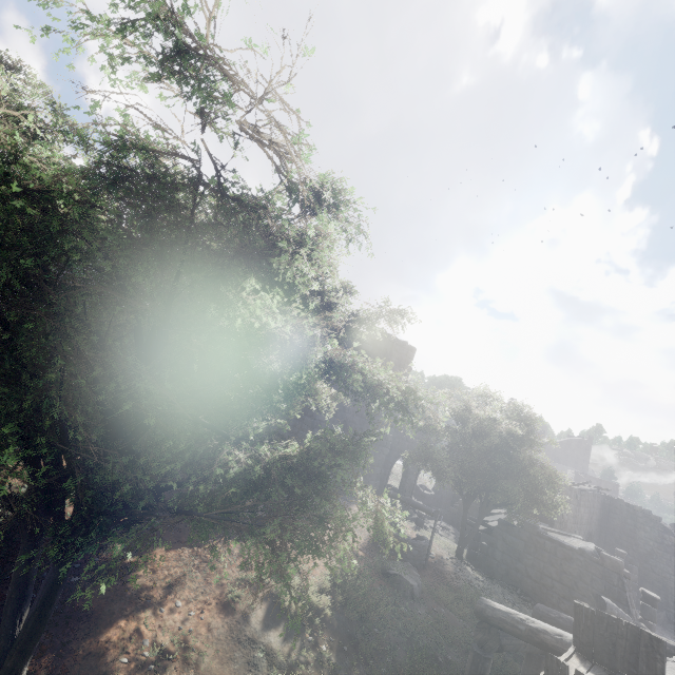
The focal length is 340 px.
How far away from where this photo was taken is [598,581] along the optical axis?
12102 mm

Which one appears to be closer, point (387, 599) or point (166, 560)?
point (166, 560)

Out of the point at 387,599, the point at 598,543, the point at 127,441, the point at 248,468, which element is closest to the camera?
the point at 248,468

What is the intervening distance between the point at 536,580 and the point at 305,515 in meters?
15.5

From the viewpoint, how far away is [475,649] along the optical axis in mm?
6996

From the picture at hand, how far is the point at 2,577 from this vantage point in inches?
213

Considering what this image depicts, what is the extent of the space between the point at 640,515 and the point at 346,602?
98.3ft

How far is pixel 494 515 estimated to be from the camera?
19.9 meters

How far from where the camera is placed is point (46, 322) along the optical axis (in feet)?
9.09

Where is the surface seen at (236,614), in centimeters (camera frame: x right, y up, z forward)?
(-197, -542, 661)

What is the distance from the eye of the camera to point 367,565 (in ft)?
33.5

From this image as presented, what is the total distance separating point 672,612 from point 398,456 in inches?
845

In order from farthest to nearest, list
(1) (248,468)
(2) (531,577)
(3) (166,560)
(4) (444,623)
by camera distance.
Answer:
(2) (531,577)
(4) (444,623)
(3) (166,560)
(1) (248,468)

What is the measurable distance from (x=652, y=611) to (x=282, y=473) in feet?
58.3

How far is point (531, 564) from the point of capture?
13766mm

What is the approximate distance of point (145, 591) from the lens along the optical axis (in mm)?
6301

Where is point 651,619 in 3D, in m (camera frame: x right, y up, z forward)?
(11.80, -10.61, 12.70)

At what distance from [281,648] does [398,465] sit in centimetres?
3943

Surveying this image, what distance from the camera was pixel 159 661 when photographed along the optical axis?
5.34 m

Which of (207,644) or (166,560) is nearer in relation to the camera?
(207,644)

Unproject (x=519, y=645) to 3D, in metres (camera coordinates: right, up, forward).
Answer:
(3.89, -6.59, 7.21)

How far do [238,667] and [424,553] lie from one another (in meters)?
8.68
